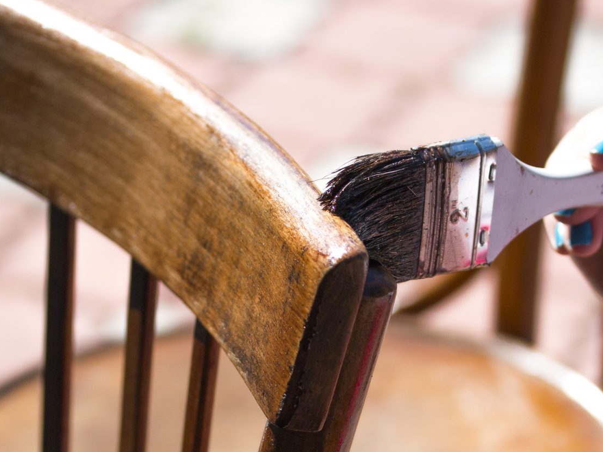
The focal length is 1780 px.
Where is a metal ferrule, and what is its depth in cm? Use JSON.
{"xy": [457, 205], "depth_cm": 66.8}
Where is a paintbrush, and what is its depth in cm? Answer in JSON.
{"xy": [472, 201], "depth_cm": 67.4}
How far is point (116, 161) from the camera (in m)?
0.730
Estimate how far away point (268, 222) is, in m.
0.634
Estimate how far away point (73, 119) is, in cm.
74.3
